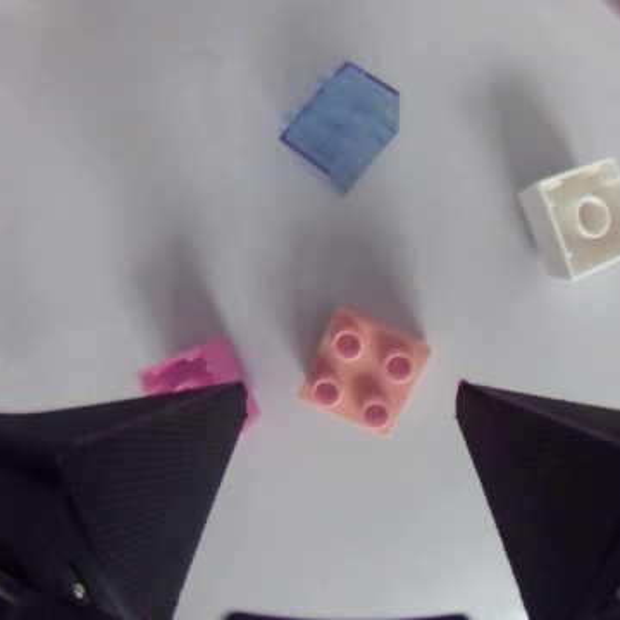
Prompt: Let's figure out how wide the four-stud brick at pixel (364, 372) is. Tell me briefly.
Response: In reality, the four-stud brick at pixel (364, 372) is 3.1 cm wide.

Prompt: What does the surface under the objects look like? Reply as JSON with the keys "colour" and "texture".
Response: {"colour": "light grey", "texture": "smooth"}

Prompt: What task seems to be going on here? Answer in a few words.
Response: Picking up toy bricks

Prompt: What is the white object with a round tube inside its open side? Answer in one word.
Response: Brick

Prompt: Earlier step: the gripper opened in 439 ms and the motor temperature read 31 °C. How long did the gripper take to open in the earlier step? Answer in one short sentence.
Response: The gripper took 439 ms to open.

